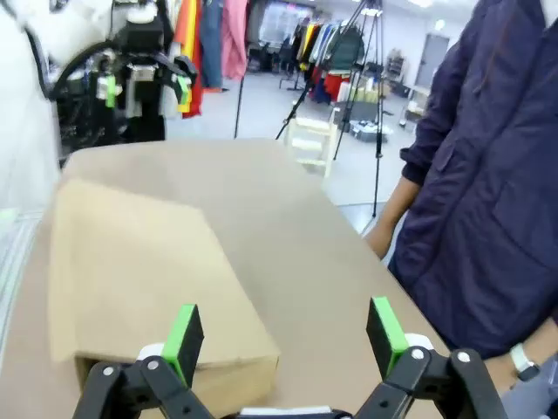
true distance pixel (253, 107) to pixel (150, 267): 3905 millimetres
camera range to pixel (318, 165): 2725 millimetres
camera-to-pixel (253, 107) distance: 3924 millimetres
